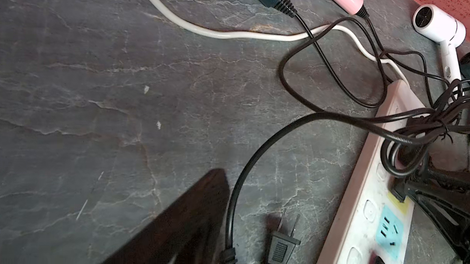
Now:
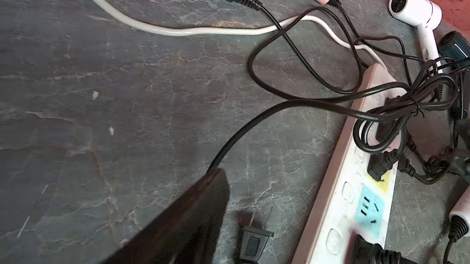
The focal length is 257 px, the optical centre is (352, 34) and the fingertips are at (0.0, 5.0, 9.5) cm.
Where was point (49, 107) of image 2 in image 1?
[107, 97]
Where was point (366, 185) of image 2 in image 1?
[387, 205]
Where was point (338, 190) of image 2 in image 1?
[360, 207]
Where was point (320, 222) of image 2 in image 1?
[341, 239]
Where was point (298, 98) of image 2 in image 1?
[326, 111]
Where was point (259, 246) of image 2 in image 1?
[286, 252]
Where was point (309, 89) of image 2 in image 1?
[335, 99]
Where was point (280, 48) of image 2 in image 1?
[310, 56]
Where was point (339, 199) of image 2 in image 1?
[361, 218]
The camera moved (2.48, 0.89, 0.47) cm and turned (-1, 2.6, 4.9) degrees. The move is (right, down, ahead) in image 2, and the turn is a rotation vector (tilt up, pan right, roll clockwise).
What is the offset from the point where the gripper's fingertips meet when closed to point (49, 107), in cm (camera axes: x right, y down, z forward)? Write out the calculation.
In image 1: (107, 97)
Lens distortion: small
Corrected for the turn = (107, 97) rotated by (1, -2.6, -4.9) degrees = (92, 117)
Disparity in x = 92 - 49 = 43 px
Pixels from centre = 92 - 352 = -260 px
Depth = (focal length * move right - pixels from centre * move ahead) / disparity = (257 * 2.48 - (-260) * 0.47) / 43 = (637.36 - (-122.2)) / 43 = 759.56 / 43 = 17.7 cm
Right of the camera: about -21.0 cm
Down from the camera: about 4.7 cm
From the fingertips = (right, down, depth) - fingertips = (-21.0, 4.7, 17.7) - (0.0, 5.0, 9.5) = (-21.0, -0.3, 8.2) cm
Is that point where the fingertips would close? no
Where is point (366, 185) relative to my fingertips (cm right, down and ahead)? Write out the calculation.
In image 1: (387, 205)
Lens distortion: small
Corrected for the turn = (387, 205) rotated by (1, -2.6, -4.9) degrees = (389, 195)
Disparity in x = 389 - 366 = 23 px
Pixels from centre = 389 - 352 = 37 px
Depth = (focal length * move right - pixels from centre * move ahead) / disparity = (257 * 2.48 - 37 * 0.47) / 23 = (637.36 - 17.39) / 23 = 619.97 / 23 = 27.0 cm
Right of the camera: about 1.5 cm
Down from the camera: about 14.9 cm
From the fingertips = (right, down, depth) - fingertips = (1.5, 14.9, 27.0) - (0.0, 5.0, 9.5) = (1.5, 9.9, 17.5) cm
Is that point where the fingertips would close? no
